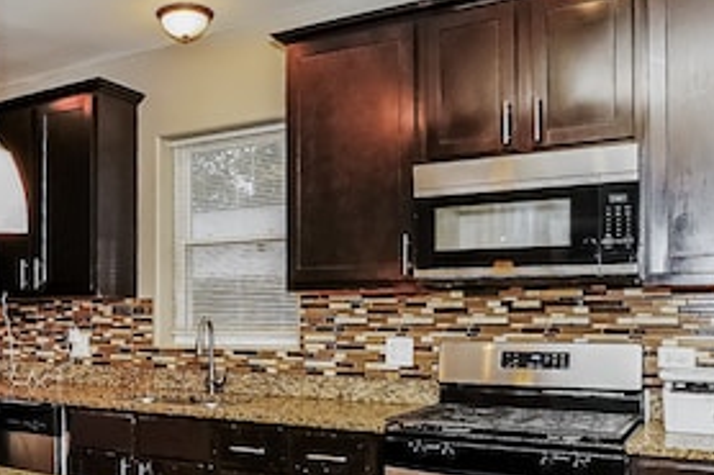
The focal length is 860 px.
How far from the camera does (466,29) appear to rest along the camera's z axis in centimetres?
327

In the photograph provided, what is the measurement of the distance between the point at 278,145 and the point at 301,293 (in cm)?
76

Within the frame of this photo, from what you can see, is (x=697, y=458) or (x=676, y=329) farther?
(x=676, y=329)

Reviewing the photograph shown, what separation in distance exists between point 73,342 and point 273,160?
1.52 m

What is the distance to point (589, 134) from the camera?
303cm

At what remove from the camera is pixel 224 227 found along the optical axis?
423cm

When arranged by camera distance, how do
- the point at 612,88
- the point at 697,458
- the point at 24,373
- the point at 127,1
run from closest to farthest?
the point at 697,458, the point at 612,88, the point at 127,1, the point at 24,373

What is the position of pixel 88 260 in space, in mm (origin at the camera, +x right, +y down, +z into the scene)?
(-1332, 114, 4145)

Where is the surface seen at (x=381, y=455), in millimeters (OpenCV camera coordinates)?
(82, 771, 2978)

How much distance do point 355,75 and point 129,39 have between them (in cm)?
144

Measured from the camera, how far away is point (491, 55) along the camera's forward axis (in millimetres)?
3224

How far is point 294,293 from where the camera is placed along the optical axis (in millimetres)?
3881

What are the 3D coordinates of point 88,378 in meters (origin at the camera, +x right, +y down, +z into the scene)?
(-1.47, 0.77, 4.49)

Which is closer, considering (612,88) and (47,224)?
(612,88)

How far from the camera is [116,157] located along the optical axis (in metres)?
4.30

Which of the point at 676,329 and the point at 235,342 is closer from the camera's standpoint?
the point at 676,329

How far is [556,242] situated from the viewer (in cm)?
302

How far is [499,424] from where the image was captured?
292 centimetres

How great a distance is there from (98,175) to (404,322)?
66.8 inches

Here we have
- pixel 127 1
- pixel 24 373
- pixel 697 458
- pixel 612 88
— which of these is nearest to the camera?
pixel 697 458

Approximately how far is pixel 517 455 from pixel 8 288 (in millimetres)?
2933

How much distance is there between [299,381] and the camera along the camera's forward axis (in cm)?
386

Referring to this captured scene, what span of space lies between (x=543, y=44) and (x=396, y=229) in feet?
2.63
